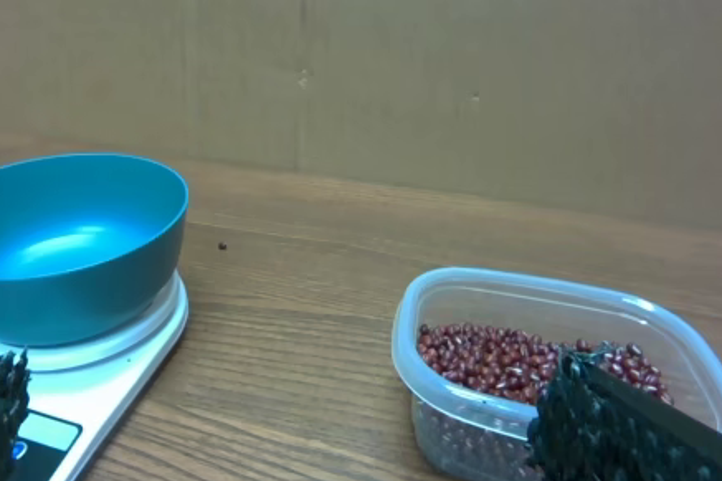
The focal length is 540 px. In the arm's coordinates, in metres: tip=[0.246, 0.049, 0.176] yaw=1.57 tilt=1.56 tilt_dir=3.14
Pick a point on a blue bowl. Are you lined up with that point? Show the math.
Blue bowl: pixel (42, 243)
Spot straight below the gripper: below the picture
Error right in the picture ≈ -0.181 m
Error up in the picture ≈ 0.270 m
Picture right, in the arm's axes = (cos(yaw), sin(yaw)) = (cos(1.57), sin(1.57)) = (0.001, 1.000)
Picture up, in the arm's axes = (-sin(yaw), cos(yaw)) = (-1.000, 0.001)
Move = error right * picture right + error up * picture up = -0.181 * (0.001, 1.000) + 0.270 * (-1.000, 0.001) = (-0.270, -0.181) m
Goal = tip + move = (0.246, 0.049) + (-0.270, -0.181) = (-0.024, -0.132) m
Length of the move = sqrt((-0.270)^2 + (-0.181)^2) = 0.325 m
Lined up (within 0.02 m)? 0.325 >= 0.02, so no
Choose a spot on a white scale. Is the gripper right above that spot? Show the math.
White scale: pixel (90, 376)
Spot straight below the gripper: below the picture
Error right in the picture ≈ -0.112 m
Error up in the picture ≈ 0.164 m
Picture right, in the arm's axes = (cos(yaw), sin(yaw)) = (cos(1.57), sin(1.57)) = (0.001, 1.000)
Picture up, in the arm's axes = (-sin(yaw), cos(yaw)) = (-1.000, 0.001)
Move = error right * picture right + error up * picture up = -0.112 * (0.001, 1.000) + 0.164 * (-1.000, 0.001) = (-0.164, -0.112) m
Goal = tip + move = (0.246, 0.049) + (-0.164, -0.112) = (0.082, -0.063) m
Length of the move = sqrt((-0.164)^2 + (-0.112)^2) = 0.199 m
Lined up (within 0.02 m)? 0.199 >= 0.02, so no
